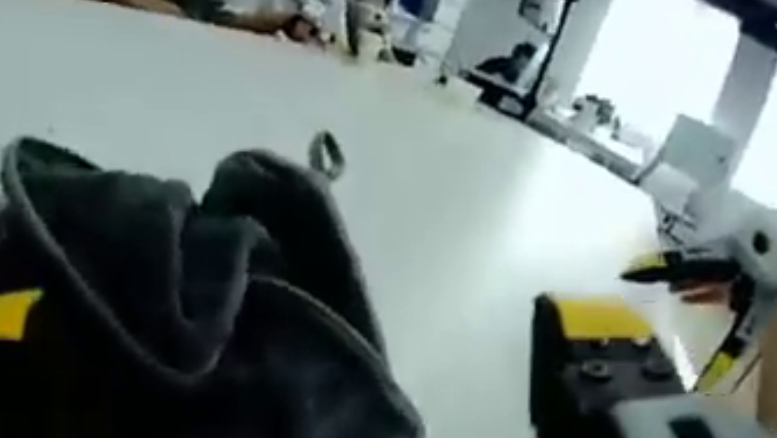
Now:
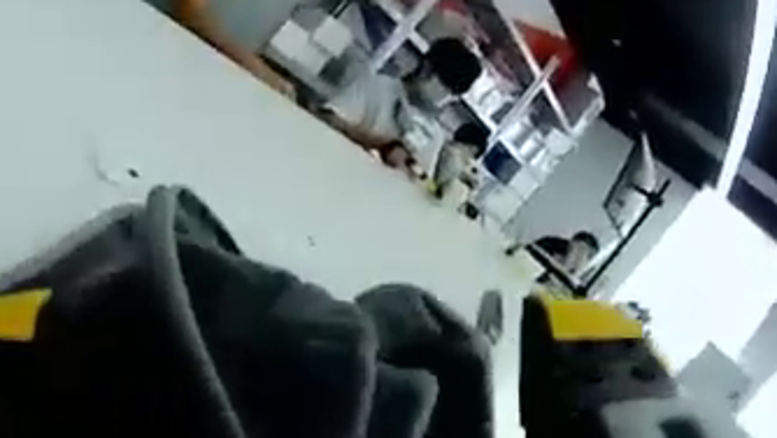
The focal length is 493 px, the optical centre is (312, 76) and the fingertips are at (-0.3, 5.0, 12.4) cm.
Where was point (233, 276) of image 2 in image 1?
[75, 188]
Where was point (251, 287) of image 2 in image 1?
[89, 192]
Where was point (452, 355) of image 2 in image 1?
[291, 195]
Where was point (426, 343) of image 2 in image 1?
[263, 192]
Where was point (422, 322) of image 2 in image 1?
[257, 175]
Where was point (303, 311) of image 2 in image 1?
[131, 197]
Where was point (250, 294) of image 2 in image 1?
[89, 198]
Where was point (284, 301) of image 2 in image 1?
[116, 194]
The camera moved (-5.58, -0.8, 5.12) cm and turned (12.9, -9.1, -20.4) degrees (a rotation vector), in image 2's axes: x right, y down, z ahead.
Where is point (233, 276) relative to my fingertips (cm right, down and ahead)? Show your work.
In image 1: (75, 188)
Lens distortion: too large to triangulate
Depth by eye ~ 13.8 cm
Right of the camera ~ -2.3 cm
Down from the camera ~ 6.0 cm
Offset = (right, down, depth) - fingertips = (-2.3, 6.0, 13.8) - (-0.3, 5.0, 12.4) = (-2.0, 1.0, 1.4) cm
Would the fingertips close on that exact spot? maybe
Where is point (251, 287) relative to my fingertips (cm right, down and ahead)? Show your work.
In image 1: (89, 192)
Lens distortion: too large to triangulate
Depth by eye ~ 13.7 cm
Right of the camera ~ -1.8 cm
Down from the camera ~ 6.3 cm
Offset = (right, down, depth) - fingertips = (-1.8, 6.3, 13.7) - (-0.3, 5.0, 12.4) = (-1.5, 1.3, 1.3) cm
Would the fingertips close on that exact spot? maybe
